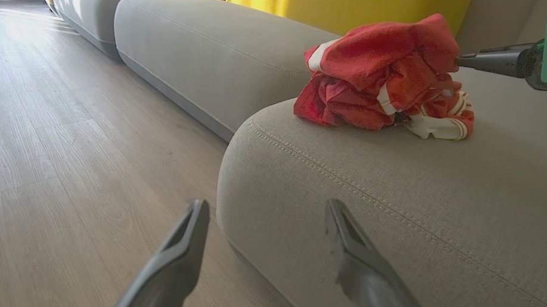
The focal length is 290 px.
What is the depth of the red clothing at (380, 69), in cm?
38.3
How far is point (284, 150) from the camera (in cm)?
41.4
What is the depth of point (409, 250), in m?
0.310
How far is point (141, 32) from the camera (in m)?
1.173
